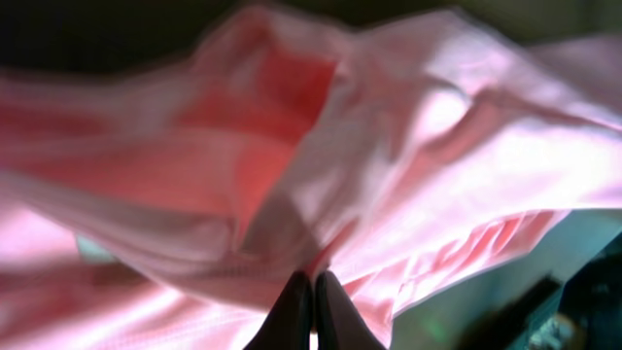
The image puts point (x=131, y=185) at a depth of 13.6 cm.
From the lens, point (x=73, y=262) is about 13.7 cm away.
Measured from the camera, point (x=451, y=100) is 17.9 cm away.
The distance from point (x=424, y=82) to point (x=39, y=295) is 20.7 cm.
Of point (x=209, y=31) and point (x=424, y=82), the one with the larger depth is point (x=424, y=82).
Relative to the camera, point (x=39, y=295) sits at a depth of 13.4 cm.
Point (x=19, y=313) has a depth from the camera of 13.2 cm.
